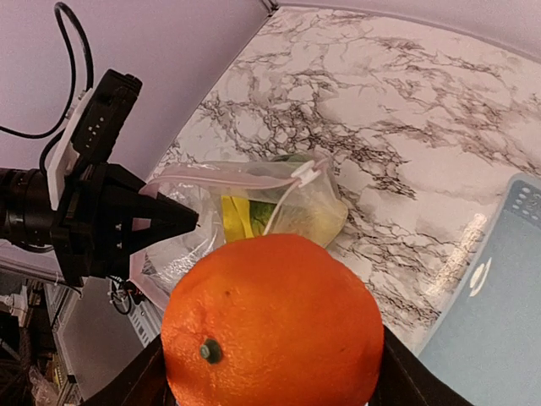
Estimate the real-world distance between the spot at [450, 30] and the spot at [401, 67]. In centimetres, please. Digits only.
13.6
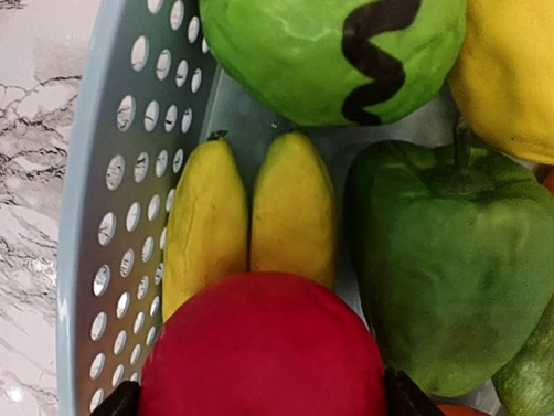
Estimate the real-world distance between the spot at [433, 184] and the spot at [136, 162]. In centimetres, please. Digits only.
8.3
